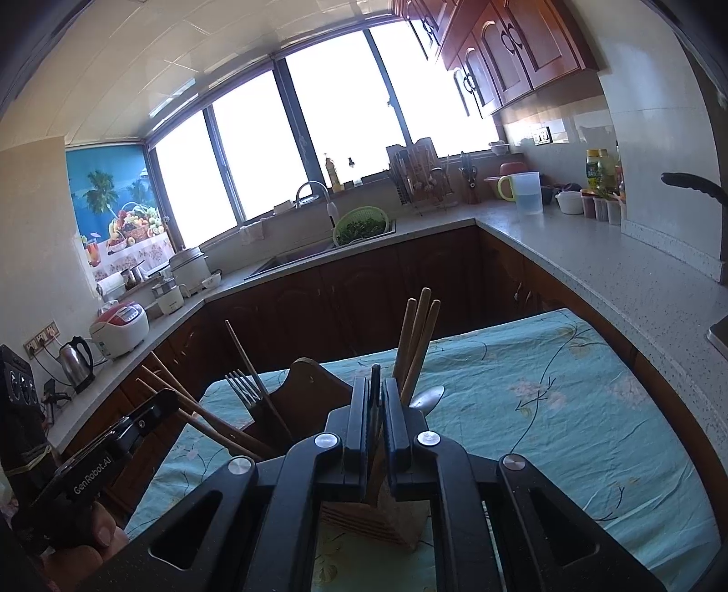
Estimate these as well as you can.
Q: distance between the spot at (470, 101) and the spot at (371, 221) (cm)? 92 centimetres.
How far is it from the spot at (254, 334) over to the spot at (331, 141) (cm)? 132 centimetres.
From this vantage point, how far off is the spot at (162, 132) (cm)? 148 centimetres.
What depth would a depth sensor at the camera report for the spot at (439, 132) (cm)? 151 centimetres.
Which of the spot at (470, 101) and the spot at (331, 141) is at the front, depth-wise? The spot at (470, 101).
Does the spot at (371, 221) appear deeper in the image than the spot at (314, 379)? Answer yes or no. Yes.
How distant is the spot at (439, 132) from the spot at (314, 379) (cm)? 186 centimetres.
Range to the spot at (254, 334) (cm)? 141 centimetres.
